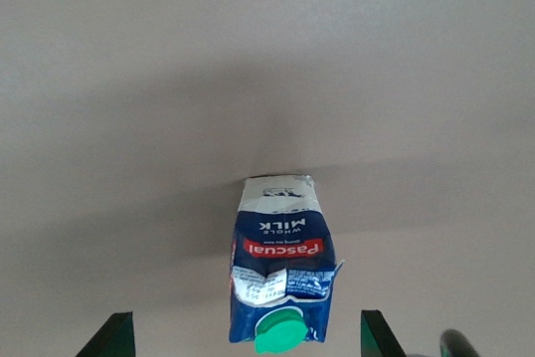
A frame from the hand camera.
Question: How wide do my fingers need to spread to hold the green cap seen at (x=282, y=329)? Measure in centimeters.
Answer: approx. 3.4cm

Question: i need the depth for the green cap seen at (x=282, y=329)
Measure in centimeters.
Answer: approx. 24.0cm

